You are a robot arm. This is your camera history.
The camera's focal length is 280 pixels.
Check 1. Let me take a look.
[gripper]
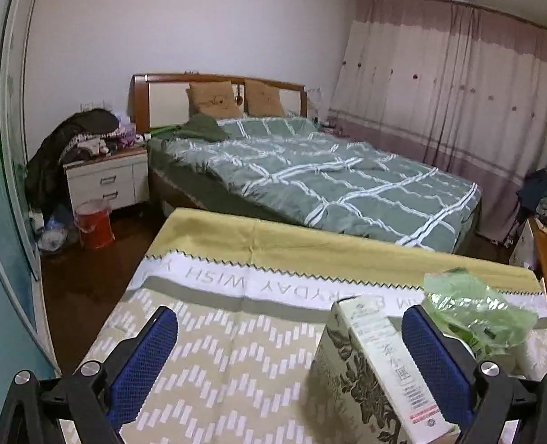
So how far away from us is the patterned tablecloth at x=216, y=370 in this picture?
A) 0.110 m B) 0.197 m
B
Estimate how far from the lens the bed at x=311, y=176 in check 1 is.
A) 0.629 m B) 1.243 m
B
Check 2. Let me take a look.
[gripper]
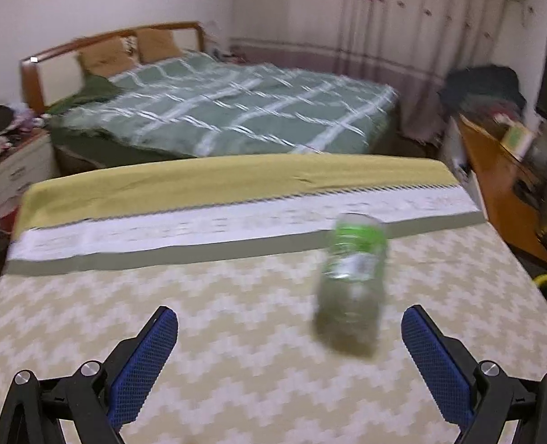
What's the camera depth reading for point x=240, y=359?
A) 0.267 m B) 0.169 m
B
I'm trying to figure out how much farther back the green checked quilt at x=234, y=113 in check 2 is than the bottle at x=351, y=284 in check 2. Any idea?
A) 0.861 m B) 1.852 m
A
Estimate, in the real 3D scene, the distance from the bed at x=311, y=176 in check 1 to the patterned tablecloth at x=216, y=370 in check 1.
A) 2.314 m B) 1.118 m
B
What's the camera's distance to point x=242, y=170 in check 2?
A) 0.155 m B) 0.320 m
B
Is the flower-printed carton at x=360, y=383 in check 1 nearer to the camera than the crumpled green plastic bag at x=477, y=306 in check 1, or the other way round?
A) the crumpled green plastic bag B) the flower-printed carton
B
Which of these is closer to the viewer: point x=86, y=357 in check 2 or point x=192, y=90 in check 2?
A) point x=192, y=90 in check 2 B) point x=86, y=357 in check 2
B
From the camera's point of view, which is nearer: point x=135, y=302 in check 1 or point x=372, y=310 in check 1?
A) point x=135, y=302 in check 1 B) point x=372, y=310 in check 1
B
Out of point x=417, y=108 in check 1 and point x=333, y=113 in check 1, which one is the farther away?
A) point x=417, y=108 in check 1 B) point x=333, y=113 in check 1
B
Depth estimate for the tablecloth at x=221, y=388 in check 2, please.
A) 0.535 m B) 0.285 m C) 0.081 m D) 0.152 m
D
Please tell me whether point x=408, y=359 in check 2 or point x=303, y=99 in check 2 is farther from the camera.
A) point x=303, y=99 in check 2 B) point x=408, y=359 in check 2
A
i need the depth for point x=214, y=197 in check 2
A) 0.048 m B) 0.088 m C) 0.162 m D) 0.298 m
D
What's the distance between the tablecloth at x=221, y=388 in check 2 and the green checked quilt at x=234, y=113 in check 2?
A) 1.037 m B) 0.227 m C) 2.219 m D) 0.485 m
A
